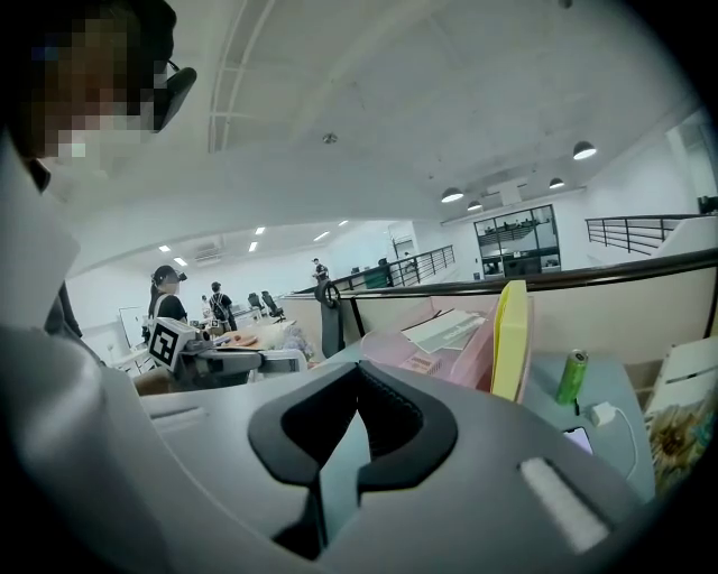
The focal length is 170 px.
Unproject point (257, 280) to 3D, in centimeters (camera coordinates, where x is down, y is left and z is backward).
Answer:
(2.7, 319.8, -475.3)

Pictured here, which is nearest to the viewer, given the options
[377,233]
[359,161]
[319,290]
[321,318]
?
[319,290]

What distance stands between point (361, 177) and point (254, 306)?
4.59 m

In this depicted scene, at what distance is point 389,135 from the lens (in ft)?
8.32

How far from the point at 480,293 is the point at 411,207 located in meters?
4.60

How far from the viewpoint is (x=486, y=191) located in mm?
4610

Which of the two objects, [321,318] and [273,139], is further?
[273,139]

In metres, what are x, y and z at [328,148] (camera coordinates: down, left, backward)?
(-2.409, 0.593, -2.598)

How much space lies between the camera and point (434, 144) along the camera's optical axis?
2.85 meters

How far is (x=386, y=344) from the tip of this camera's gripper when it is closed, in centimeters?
33.1

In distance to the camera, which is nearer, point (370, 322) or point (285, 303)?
point (370, 322)

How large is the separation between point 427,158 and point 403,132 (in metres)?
1.08

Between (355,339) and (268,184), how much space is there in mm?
2636

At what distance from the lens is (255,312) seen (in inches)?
176.71

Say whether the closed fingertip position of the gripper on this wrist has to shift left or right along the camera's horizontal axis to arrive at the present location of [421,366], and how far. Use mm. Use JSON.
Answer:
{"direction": "right", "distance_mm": 151}

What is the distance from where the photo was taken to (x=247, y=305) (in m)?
4.59

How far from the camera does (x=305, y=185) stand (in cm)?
262.2

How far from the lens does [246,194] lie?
2.10m

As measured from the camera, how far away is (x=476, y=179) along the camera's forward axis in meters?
4.22

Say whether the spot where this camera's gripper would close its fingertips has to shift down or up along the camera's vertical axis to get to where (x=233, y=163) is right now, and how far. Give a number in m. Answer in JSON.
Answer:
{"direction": "up", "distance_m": 1.792}

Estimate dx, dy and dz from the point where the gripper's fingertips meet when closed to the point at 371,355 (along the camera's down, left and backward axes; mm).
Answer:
(125, -34, -268)

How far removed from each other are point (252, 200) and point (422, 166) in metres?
3.79

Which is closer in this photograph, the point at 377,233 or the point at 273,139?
the point at 273,139

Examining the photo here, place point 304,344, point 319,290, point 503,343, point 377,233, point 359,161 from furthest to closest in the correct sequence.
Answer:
1. point 377,233
2. point 359,161
3. point 319,290
4. point 304,344
5. point 503,343

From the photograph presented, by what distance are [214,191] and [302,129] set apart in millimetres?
1618

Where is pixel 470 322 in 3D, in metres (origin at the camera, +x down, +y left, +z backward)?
(0.109, -0.283, -0.382)

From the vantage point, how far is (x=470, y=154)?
3.15m
